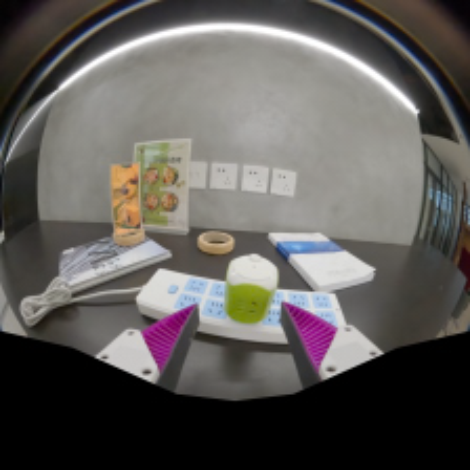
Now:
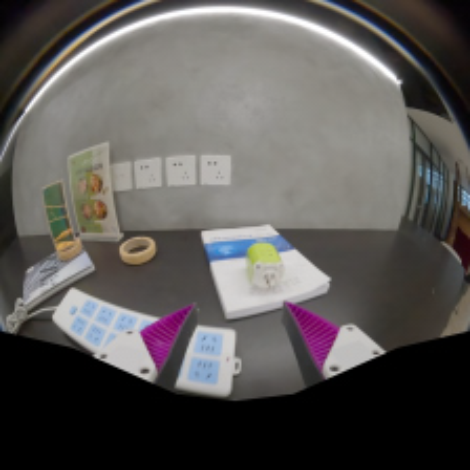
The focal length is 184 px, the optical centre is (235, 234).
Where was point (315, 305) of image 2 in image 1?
hidden
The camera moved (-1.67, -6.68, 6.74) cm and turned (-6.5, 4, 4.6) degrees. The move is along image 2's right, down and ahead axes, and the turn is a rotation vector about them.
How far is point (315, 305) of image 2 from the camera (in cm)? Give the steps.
Same point in image 1: hidden, so can't triangulate
Estimated depth ≈ 34.5 cm
